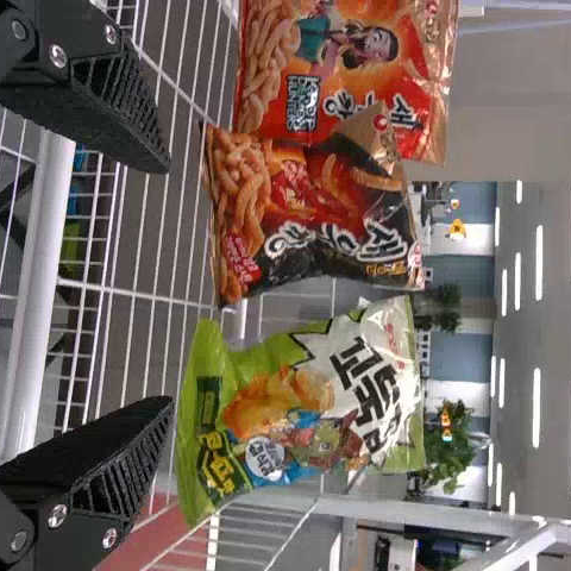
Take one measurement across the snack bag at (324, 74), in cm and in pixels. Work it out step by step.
Real size ≈ 20.6 cm
Endpoints: (238, 70), (448, 82)
Size in the image = √((448 - 238)² + (82 - 70)²) = 210 px
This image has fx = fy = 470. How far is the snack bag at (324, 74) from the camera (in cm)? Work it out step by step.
Depth = focal length · real size / size in the image = 470 · 20.6 / 210 = 46.1 cm
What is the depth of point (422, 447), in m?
0.492
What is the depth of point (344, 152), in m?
0.407
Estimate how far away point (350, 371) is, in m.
0.422
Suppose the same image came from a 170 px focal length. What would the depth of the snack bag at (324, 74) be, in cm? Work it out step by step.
Depth = focal length · real size / size in the image = 170 · 20.6 / 210 = 16.7 cm
